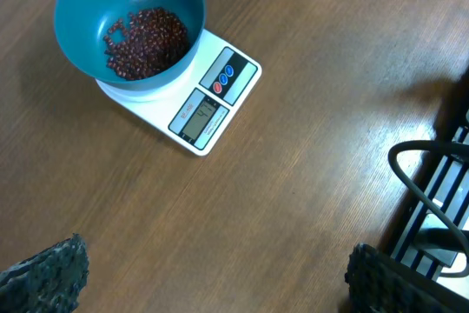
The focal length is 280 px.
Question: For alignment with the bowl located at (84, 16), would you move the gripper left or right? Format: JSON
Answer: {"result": "left"}

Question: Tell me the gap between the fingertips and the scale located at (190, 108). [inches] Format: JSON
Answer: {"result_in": 11.9}

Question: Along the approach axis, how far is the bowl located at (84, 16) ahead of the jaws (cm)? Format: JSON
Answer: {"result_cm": 31.6}

